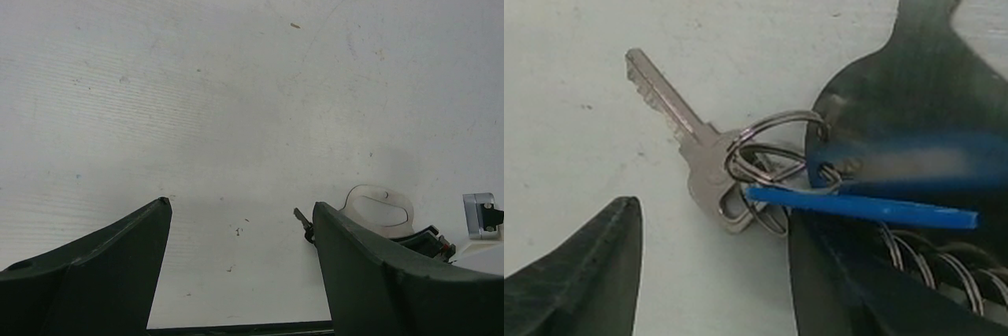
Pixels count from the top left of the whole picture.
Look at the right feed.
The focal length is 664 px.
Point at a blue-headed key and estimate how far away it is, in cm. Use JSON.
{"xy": [867, 207], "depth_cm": 12.7}
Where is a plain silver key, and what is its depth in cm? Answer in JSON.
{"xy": [713, 172], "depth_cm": 16.4}
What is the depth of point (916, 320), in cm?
8.0
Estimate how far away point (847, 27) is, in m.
0.136
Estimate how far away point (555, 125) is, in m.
0.193
